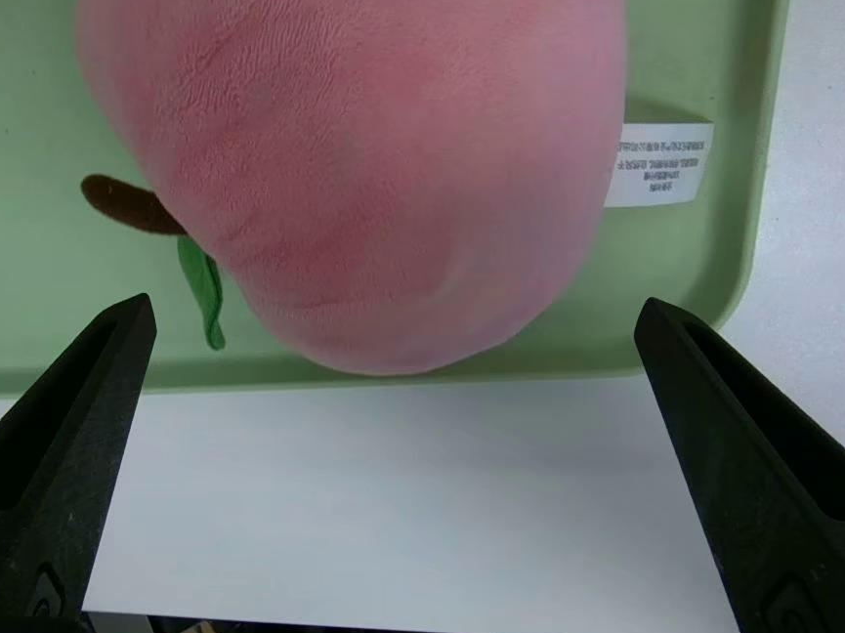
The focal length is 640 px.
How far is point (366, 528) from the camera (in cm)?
26.4
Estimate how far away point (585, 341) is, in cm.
20.4
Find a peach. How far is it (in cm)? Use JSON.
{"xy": [353, 167], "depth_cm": 11.4}
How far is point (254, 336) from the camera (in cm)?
22.7
